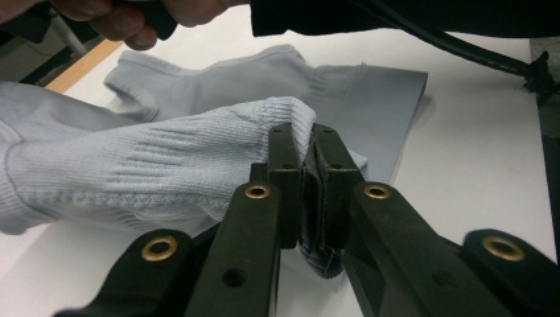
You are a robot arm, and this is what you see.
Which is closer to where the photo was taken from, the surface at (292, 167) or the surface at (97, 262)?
The surface at (292, 167)
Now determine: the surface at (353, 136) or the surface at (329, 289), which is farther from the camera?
The surface at (353, 136)
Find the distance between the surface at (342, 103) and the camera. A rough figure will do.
About 24 cm
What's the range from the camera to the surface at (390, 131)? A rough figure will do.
About 22 cm
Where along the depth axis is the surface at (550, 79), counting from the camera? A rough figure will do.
About 22 cm
